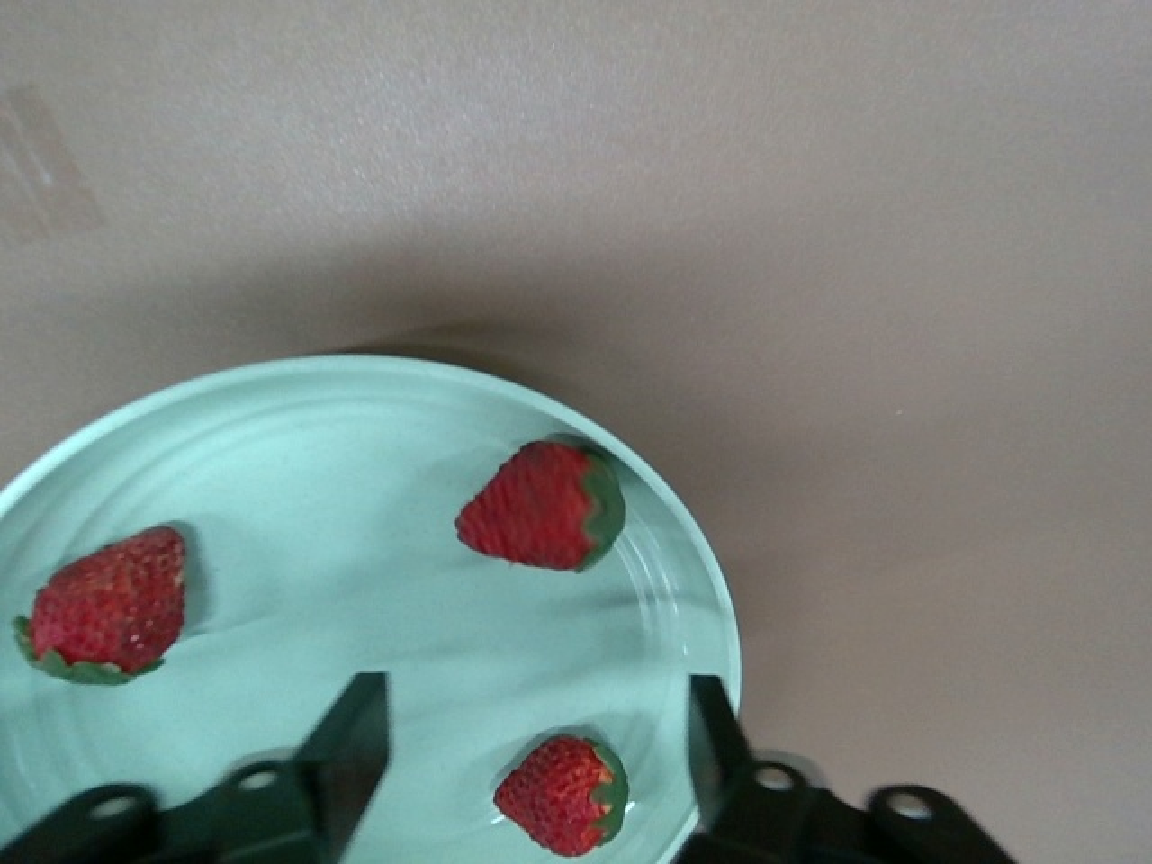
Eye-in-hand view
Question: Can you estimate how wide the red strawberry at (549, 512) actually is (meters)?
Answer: 0.035 meters

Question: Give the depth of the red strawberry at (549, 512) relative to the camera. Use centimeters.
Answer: 16.3 centimeters

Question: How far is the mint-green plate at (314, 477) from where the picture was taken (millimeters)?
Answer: 176 millimeters

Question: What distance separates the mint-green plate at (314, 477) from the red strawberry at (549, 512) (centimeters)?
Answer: 6.2 centimeters

